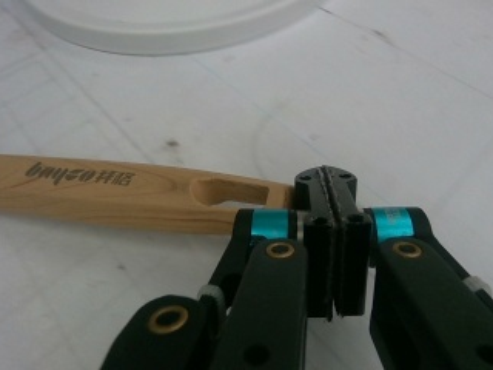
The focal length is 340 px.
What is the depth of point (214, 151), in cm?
13.6
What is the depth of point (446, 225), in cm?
11.6
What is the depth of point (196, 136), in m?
0.140
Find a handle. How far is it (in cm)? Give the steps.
Pixel: (100, 191)
Opposite edges: (122, 226), (128, 164)
Span in pixels = √((128 - 122)² + (226 - 164)²) = 62 px
Actual span ≈ 2.0 cm
Depth = focal length · actual span / span in pixels = 340 · 2.0 / 62 = 11.0 cm
